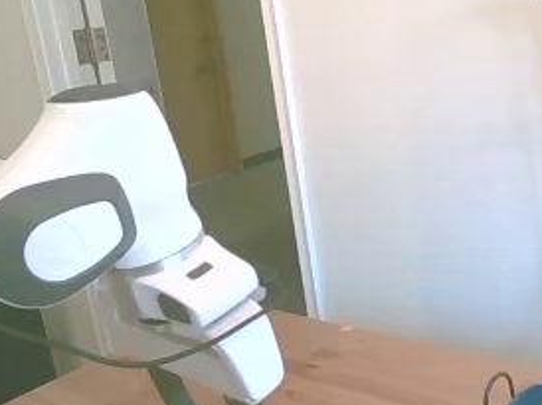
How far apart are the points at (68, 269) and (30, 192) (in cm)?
5.7
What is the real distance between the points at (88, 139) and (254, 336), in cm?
19.1
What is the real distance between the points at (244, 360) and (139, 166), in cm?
16.5
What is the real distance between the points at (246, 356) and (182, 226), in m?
0.11
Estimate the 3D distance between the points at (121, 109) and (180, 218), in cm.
9.6
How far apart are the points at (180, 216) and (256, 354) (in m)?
0.12
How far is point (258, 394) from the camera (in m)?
0.60
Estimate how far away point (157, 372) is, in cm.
71.5
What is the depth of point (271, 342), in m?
0.61
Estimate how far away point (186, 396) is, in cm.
73.0
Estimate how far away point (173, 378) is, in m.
0.72
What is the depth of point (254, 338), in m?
0.60
